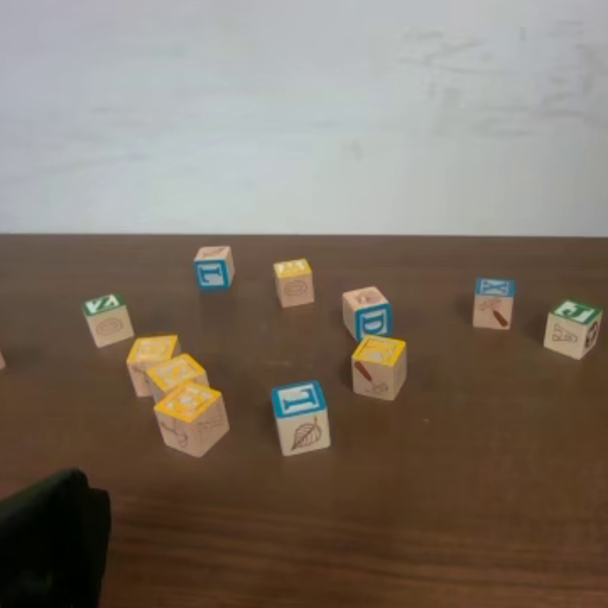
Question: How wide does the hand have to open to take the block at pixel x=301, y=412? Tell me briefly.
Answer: The block at pixel x=301, y=412 measures 3.0 centimetres across.

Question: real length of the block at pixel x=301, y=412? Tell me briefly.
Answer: From one end to the other, the block at pixel x=301, y=412 is roughly 4.2 centimetres.

